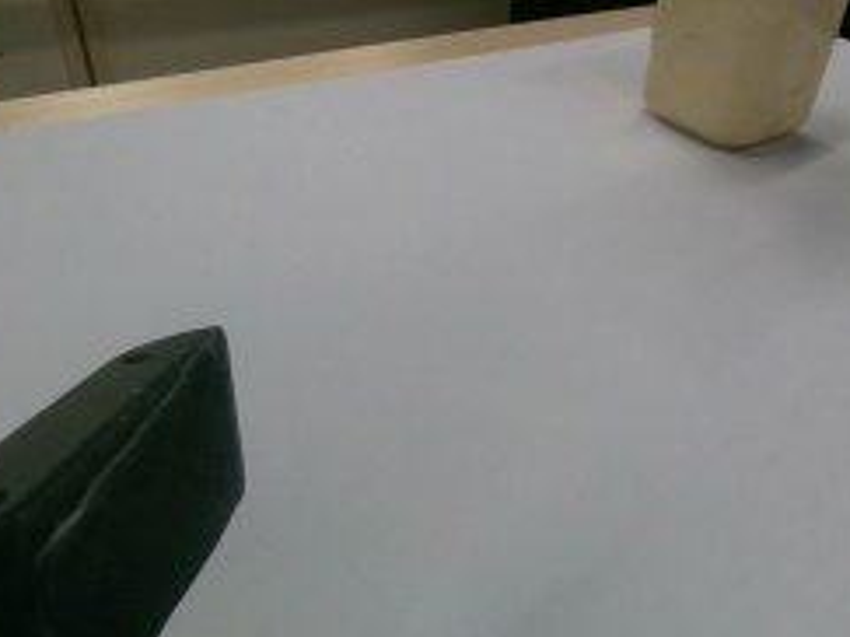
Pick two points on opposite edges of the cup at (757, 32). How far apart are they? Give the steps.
Actual span ≈ 9.6 cm
Edges: (657, 7), (830, 51)
Span in the image = √((830 - 657)² + (51 - 7)²) = 179 px
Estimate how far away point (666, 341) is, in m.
0.279
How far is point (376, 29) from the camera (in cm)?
167.4
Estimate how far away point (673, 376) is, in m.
0.263
